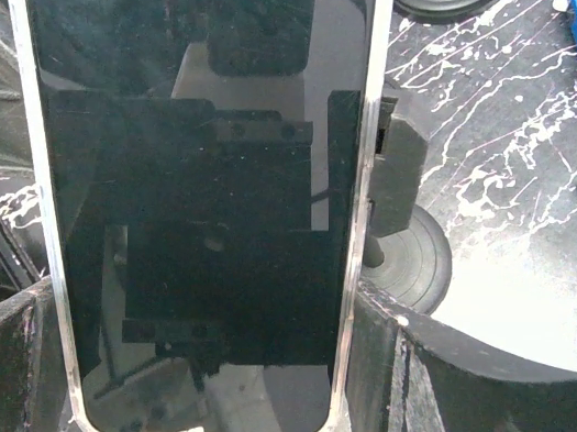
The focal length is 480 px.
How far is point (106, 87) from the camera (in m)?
0.10
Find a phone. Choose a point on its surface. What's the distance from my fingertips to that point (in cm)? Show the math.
Where the fingertips would meet: pixel (208, 278), depth ≈ 14.9 cm
Phone: pixel (202, 57), depth ≈ 9.5 cm
Forward = object depth − fingertip depth = 9.5 − 14.9 = -5.4 cm
Right of the fingertips ≈ 0.2 cm
Down from the fingertips ≈ -5.0 cm
Straight-line distance = √(forward² + right² + down²) = √((-5.4)² + 0.2² + (-5.0)²) = 7.4 cm
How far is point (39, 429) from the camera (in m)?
0.11
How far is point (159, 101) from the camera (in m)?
0.10
